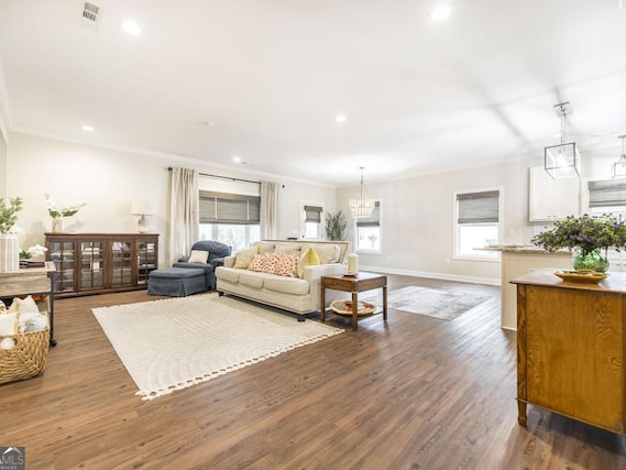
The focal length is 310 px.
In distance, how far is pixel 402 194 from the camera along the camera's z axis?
8238mm

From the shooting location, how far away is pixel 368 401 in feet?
6.64

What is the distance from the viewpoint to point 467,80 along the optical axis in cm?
321

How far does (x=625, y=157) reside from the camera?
491 cm

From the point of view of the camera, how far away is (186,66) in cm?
294

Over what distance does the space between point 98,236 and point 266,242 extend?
9.07ft

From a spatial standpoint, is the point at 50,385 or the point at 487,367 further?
the point at 487,367

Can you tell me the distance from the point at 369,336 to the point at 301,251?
170 cm

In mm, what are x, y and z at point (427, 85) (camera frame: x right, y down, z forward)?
(1212, -1590, 3307)

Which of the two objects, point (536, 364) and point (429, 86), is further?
point (429, 86)

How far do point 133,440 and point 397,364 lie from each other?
6.33 ft

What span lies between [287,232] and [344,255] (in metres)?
4.32

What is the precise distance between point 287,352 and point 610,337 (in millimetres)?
2169

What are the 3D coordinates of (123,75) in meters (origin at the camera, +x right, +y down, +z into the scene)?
(-1.92, -1.62, 3.09)

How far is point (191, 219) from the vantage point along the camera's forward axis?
6.36 m

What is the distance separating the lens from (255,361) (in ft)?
8.49

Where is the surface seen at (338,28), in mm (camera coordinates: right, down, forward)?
(193, -1598, 2389)

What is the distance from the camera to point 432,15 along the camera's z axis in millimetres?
2249

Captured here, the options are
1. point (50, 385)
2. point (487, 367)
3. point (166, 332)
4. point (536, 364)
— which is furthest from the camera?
point (166, 332)

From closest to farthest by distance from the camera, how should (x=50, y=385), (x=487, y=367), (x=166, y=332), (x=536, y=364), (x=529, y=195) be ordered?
(x=536, y=364) → (x=50, y=385) → (x=487, y=367) → (x=166, y=332) → (x=529, y=195)

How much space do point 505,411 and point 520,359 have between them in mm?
403

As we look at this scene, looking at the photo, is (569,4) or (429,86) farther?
(429,86)

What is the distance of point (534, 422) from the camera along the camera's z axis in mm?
1835
